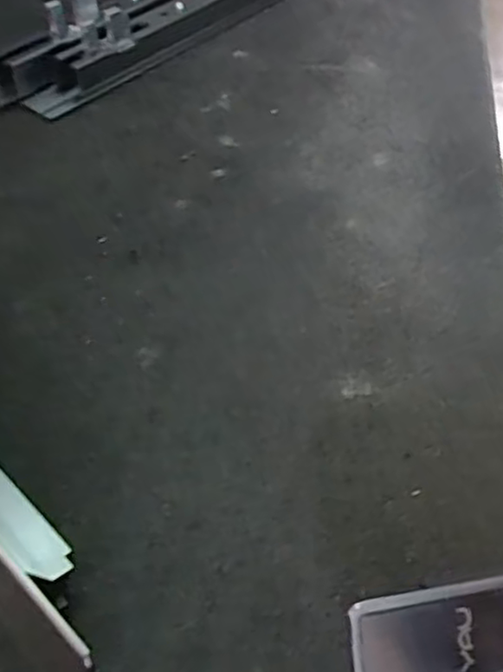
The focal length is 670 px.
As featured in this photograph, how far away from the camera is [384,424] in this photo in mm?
216

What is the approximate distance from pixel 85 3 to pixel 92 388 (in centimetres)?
21.9

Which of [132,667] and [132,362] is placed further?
[132,362]

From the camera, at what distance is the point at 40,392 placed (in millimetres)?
223

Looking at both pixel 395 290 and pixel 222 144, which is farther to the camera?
pixel 222 144

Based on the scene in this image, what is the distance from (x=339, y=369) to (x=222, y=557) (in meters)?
0.07

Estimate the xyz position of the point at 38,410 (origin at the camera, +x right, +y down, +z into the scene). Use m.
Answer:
(-0.069, 0.024, 0.219)

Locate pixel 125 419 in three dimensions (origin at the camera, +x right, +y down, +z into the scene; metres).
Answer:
(-0.040, 0.027, 0.217)

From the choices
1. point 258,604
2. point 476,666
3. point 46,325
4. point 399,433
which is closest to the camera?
point 476,666

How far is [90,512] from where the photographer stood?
0.20 metres

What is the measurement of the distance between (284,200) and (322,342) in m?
0.08

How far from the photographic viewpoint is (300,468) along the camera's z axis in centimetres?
20.6

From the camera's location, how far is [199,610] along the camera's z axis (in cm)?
17.9

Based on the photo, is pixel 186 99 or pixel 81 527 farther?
pixel 186 99

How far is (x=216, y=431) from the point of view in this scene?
214 mm

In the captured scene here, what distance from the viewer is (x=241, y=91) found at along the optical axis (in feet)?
1.12

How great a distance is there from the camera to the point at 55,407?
220 millimetres

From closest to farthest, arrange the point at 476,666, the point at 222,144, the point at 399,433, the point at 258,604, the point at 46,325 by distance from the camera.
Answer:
the point at 476,666 < the point at 258,604 < the point at 399,433 < the point at 46,325 < the point at 222,144

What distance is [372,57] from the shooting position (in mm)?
362

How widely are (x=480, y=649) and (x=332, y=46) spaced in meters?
0.32

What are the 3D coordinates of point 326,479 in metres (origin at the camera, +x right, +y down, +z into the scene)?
(0.023, 0.044, 0.204)

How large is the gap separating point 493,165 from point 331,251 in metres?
0.10

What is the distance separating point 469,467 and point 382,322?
0.06m
